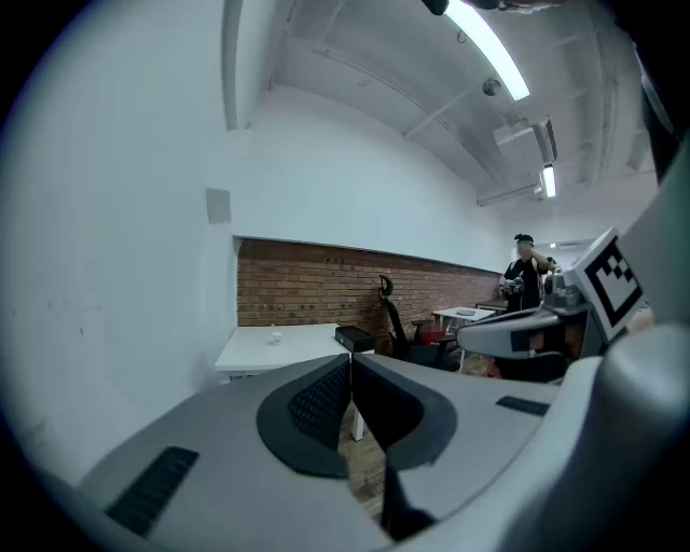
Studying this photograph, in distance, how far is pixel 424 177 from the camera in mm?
1840

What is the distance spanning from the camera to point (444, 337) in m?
1.122

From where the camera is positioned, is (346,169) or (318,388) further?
(346,169)

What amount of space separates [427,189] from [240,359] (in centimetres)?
247.6

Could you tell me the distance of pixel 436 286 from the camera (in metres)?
2.056

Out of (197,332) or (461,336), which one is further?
(197,332)

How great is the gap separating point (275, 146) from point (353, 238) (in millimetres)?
1022

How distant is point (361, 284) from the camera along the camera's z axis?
155.6cm

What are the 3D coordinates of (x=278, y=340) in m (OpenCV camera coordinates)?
(-0.379, 0.365, 0.842)

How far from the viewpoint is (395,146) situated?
64.62 inches

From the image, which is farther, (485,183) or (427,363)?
(485,183)

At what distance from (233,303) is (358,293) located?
3.459 feet

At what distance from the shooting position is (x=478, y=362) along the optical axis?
5.662 ft

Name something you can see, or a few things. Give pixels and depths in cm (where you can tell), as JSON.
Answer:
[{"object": "person", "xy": [523, 270]}, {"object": "container", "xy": [275, 337], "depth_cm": 82.8}]

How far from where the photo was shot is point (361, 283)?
155.6cm

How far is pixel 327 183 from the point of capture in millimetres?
1262

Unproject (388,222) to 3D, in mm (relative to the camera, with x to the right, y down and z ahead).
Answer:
(413, -517, 1534)

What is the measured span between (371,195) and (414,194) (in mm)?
651
